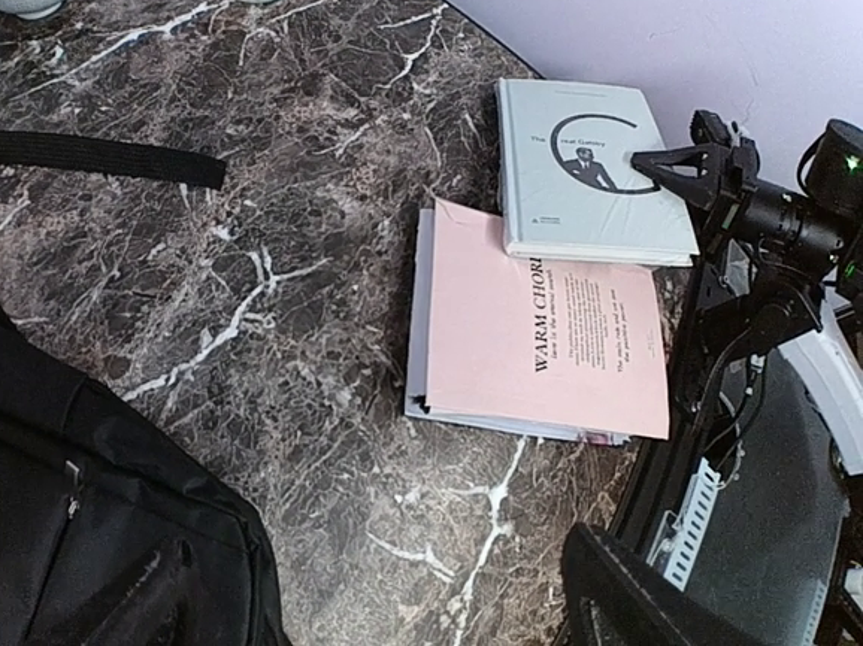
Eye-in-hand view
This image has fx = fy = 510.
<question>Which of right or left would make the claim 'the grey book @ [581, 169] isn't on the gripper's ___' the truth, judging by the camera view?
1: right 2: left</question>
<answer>2: left</answer>
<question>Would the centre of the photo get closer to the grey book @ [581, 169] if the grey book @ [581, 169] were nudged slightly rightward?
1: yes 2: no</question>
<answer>2: no</answer>
